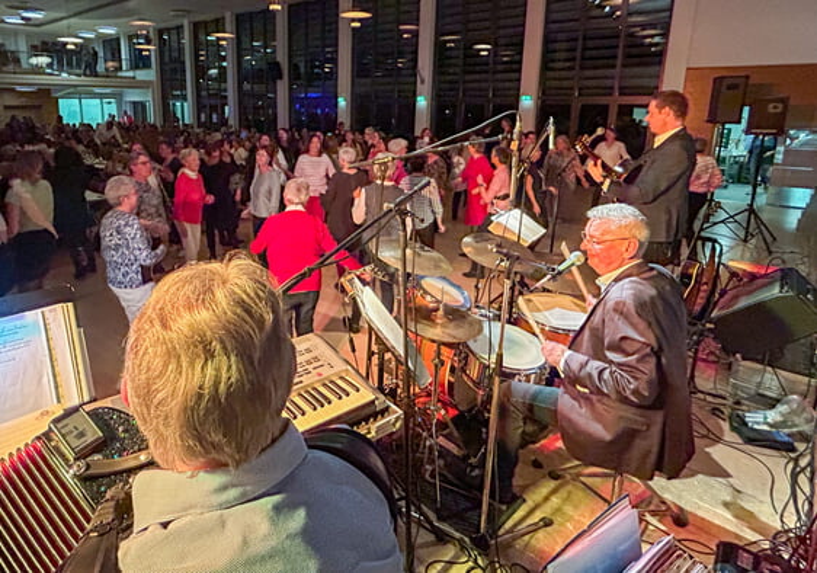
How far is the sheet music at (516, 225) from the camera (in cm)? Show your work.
Opposite edges: (492, 216), (542, 236)
Physical size across the line of sight: about 34.2 cm
Size in the image = sqrt((542 - 492)^2 + (236 - 216)^2) = 54 px
Focal length: about 560 px
Depth = focal length * physical size / size in the image = 560 * 34.2 / 54 = 354.7 cm
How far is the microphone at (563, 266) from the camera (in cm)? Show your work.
Opposite edges: (536, 286), (582, 251)
Physical size across the line of sight: about 19.9 cm
Size in the image = sqrt((582 - 536)^2 + (286 - 251)^2) = 58 px
Depth = focal length * physical size / size in the image = 560 * 19.9 / 58 = 192.1 cm
